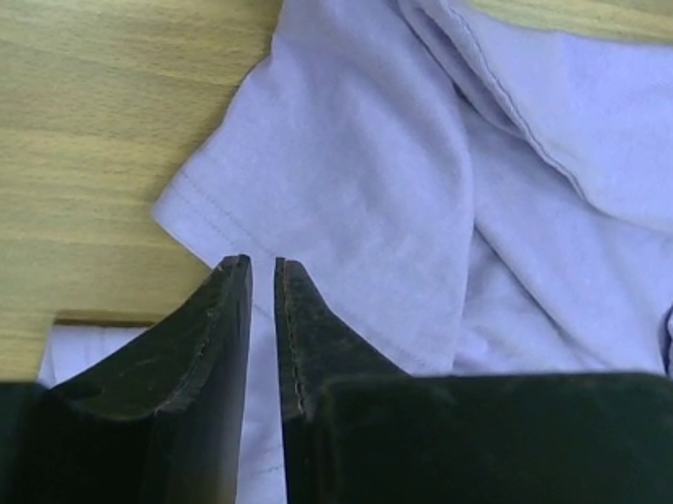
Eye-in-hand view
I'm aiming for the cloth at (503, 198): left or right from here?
right
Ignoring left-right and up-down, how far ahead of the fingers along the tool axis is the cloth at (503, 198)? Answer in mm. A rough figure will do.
83 millimeters
